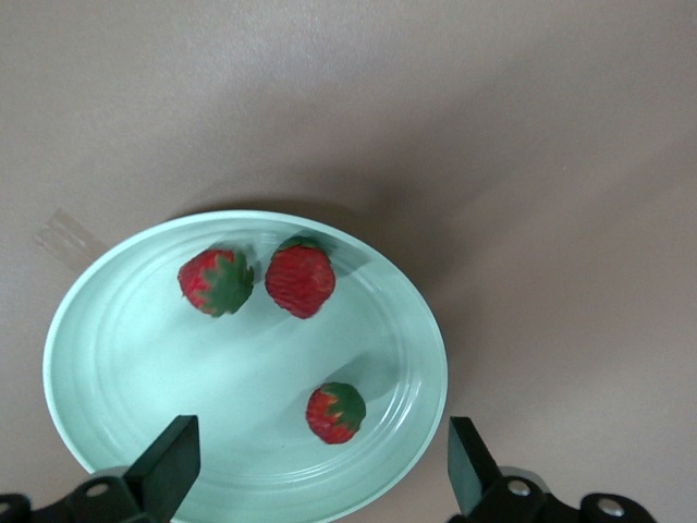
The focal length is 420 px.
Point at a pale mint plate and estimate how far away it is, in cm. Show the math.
Location: (142, 360)
Endpoints: (43, 367), (447, 367)
Span in pixels = 447 - 43 = 404 px
True span ≈ 19.3 cm
Depth = focal length × true span / span in pixels = 420 × 19.3 / 404 = 20.1 cm
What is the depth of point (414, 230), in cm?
21.5
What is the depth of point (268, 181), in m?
0.199
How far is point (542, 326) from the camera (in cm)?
24.3
